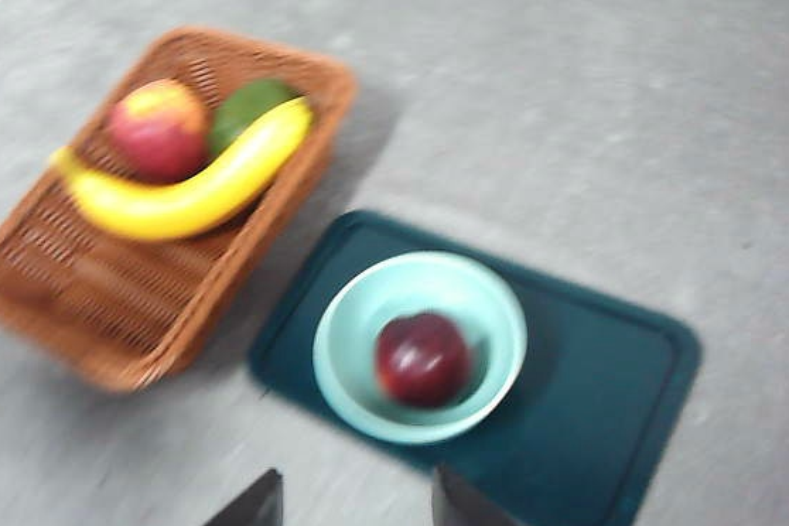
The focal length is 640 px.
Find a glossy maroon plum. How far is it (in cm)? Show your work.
Position in the image: (424, 359)
Edge pixels: (375, 360), (470, 360)
Size in pixels = 470 - 375 = 95 px
Physical size ~ 5.6 cm
Distance = focal length * physical size / size in pixels = 640 * 5.6 / 95 = 37.7 cm
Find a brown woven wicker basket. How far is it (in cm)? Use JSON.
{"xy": [91, 301], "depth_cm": 49.1}
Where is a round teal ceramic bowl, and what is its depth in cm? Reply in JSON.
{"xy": [485, 301], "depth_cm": 38.8}
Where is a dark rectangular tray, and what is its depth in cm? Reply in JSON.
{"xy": [598, 439], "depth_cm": 38.1}
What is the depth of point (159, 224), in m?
0.463
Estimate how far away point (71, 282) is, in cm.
50.2
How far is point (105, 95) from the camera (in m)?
0.605
